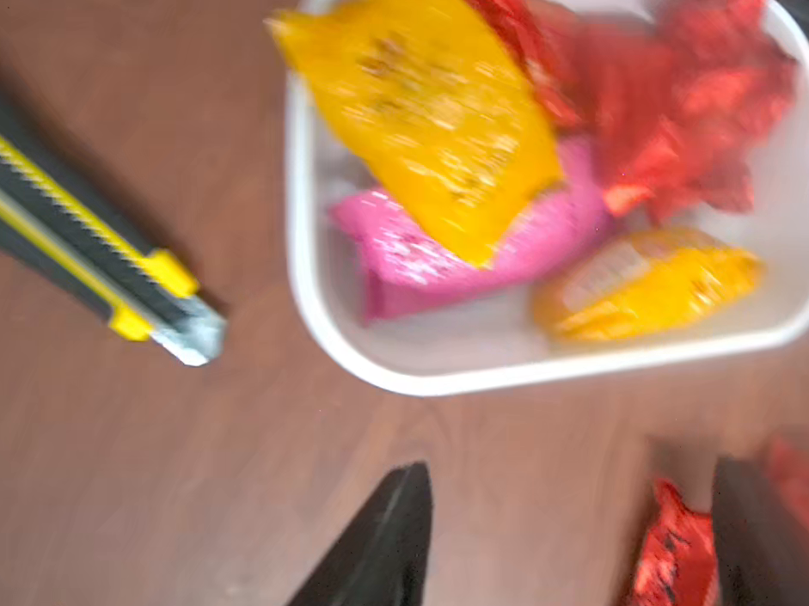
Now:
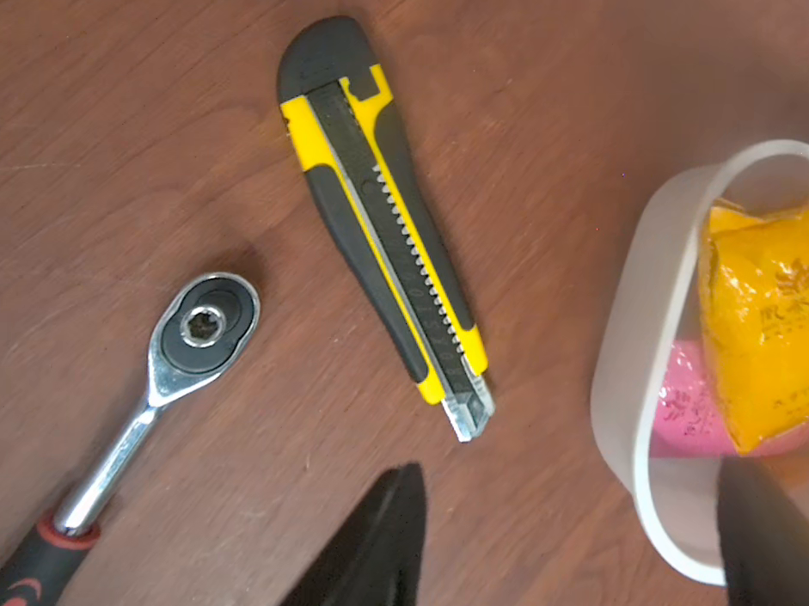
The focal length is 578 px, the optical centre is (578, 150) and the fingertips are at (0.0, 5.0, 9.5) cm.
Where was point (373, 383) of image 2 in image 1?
[80, 345]
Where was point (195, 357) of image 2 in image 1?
out of view
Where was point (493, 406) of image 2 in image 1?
[225, 323]
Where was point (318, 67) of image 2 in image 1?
out of view
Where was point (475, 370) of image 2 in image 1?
[182, 292]
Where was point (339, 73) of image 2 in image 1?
out of view
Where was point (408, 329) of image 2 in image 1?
[78, 275]
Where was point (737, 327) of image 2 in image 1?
[360, 133]
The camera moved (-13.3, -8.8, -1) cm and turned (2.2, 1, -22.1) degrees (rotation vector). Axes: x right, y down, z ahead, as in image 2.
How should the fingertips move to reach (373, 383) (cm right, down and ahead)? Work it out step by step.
In image 1: (80, 345)
Lens distortion: small
Corrected for the turn = (80, 345) rotated by (-2.2, -1, 22.1) degrees = (16, 163)
Parallax in x = 16 - 373 = -357 px
Pixels from centre = 16 - 578 = -562 px
Depth = (focal length × move right - pixels from centre × move ahead) / parallax = (578 × (-13.3) - (-562) × (-1)) / (-357) = (-7687.4 - 562) / (-357) = -8249.4 / (-357) = 23.1 cm
Right of the camera ≈ -8.2 cm
Down from the camera ≈ 8.7 cm
From the fingertips = (right, down, depth) - fingertips = (-8.2, 8.7, 23.1) - (0.0, 5.0, 9.5) = (-8.2, 3.7, 13.6) cm
Would the fingertips close on that exact spot? no
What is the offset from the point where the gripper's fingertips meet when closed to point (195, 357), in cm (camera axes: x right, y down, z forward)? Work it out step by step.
In image 1: out of view, so can't triangulate
Estimated depth ≈ 19.7 cm
Right of the camera ≈ -13.1 cm
Down from the camera ≈ 6.6 cm
From the fingertips = (right, down, depth) - fingertips = (-13.1, 6.6, 19.7) - (0.0, 5.0, 9.5) = (-13.1, 1.6, 10.2) cm
Would the fingertips close on that exact spot? no
